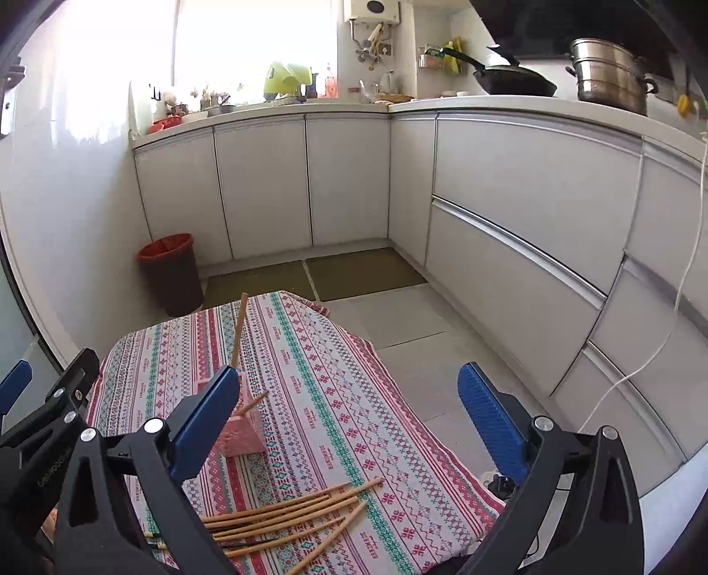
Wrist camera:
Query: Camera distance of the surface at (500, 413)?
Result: Roughly 7.2 cm from the viewpoint.
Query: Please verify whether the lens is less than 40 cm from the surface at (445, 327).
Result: no
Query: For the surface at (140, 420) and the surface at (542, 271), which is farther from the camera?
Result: The surface at (542, 271) sits farther back.
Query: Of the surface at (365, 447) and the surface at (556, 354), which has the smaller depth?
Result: The surface at (365, 447) is in front.
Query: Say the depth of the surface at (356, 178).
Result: About 121.8 cm from the camera.
